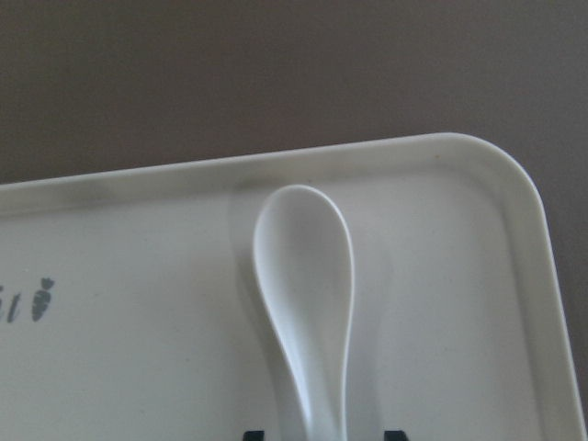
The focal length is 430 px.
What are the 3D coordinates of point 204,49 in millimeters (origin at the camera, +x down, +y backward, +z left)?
(-75, -184, 39)

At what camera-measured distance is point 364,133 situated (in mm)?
176

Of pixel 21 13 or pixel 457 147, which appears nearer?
pixel 457 147

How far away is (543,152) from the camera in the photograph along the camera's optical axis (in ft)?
0.564

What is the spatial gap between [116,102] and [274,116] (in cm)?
6.8

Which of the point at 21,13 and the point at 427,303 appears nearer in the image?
the point at 427,303

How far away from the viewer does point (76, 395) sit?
0.542 ft

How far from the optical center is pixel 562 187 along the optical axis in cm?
17.0

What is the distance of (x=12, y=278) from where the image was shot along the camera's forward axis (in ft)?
0.566

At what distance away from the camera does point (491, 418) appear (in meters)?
0.157

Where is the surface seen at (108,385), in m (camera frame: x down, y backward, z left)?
(0.063, -0.165, 0.072)

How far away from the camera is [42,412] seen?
6.49 inches

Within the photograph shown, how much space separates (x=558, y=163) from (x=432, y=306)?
77mm

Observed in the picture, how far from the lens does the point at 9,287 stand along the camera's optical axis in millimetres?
172

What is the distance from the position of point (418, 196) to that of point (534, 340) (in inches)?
2.71

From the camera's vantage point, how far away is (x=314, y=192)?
168 millimetres

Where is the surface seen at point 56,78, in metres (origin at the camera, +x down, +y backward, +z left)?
(-0.063, -0.185, 0.103)

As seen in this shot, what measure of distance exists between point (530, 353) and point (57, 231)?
19.1 centimetres

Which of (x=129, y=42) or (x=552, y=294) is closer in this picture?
(x=552, y=294)

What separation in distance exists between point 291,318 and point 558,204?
0.114 meters

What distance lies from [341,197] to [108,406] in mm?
121
